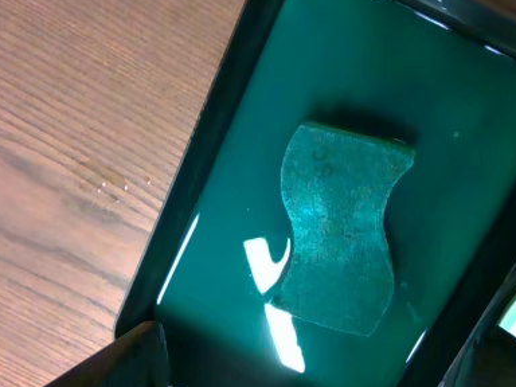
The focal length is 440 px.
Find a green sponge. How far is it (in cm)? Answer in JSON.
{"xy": [341, 165], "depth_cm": 24.4}
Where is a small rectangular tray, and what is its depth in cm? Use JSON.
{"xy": [219, 379], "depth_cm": 28.8}
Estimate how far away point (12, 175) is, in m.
0.29
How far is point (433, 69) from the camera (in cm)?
25.6
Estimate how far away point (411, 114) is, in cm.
26.2
